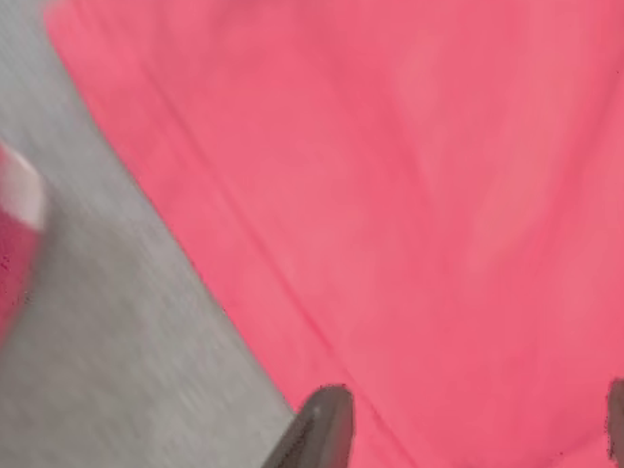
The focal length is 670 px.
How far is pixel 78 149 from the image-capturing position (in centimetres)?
18.0

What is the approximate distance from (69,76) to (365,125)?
2.81 inches

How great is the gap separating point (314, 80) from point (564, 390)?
0.104 meters

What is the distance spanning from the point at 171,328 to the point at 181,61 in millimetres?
66

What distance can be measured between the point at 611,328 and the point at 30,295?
0.473ft

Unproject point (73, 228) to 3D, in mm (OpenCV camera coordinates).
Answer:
(-54, 0, 174)

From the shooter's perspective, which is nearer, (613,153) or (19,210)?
(19,210)

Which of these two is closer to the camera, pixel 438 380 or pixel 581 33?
pixel 438 380

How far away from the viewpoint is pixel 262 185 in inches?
6.97

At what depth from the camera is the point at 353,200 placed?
0.176m

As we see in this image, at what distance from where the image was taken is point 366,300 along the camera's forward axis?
0.170 meters

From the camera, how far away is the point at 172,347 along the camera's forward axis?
168 mm

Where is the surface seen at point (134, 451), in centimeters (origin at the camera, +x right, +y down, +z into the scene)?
(-4.1, 5.1, 16.2)

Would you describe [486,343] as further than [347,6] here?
No

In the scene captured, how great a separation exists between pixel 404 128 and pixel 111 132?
7.1cm

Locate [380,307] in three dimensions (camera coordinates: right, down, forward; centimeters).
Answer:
(1.7, 1.8, 17.0)

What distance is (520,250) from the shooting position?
17.3 cm

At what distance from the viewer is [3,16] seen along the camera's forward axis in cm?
18.9

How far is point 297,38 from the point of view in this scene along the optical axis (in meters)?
0.187

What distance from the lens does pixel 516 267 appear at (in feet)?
0.565

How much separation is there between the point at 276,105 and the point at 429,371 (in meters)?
0.078
